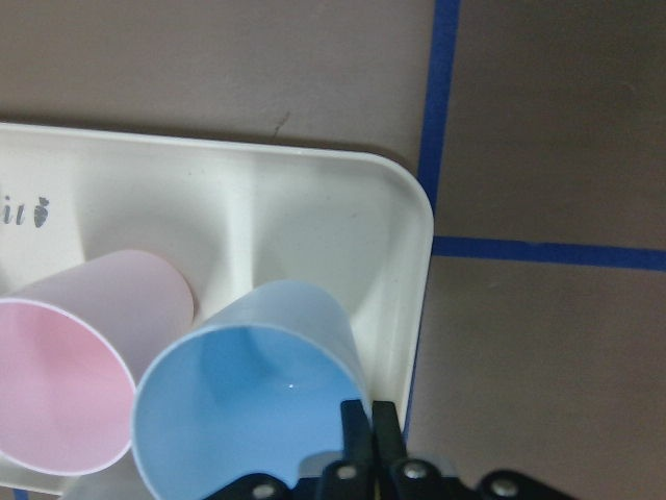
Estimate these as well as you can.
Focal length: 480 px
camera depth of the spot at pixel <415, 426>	26.9 cm.
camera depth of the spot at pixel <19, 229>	24.6 cm.
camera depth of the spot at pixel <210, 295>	24.9 cm.
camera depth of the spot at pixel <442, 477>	11.2 cm.
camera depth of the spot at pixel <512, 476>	10.6 cm.
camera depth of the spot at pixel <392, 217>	22.5 cm.
